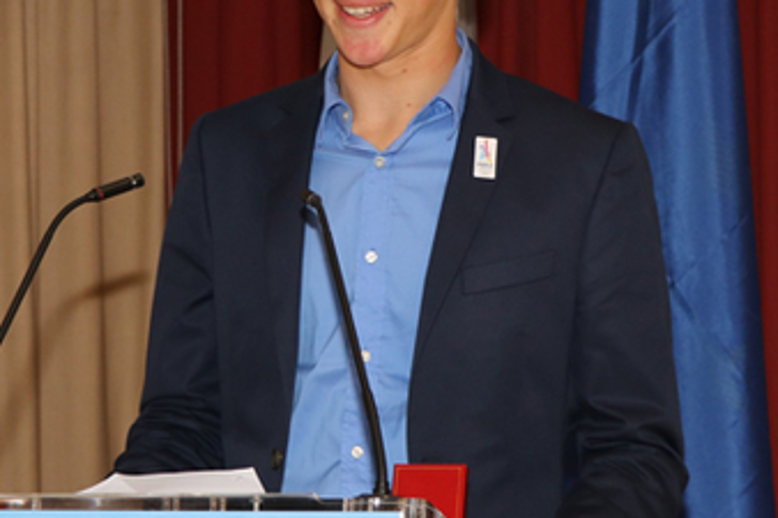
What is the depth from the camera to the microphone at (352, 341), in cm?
128.4
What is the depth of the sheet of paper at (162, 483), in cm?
131.6
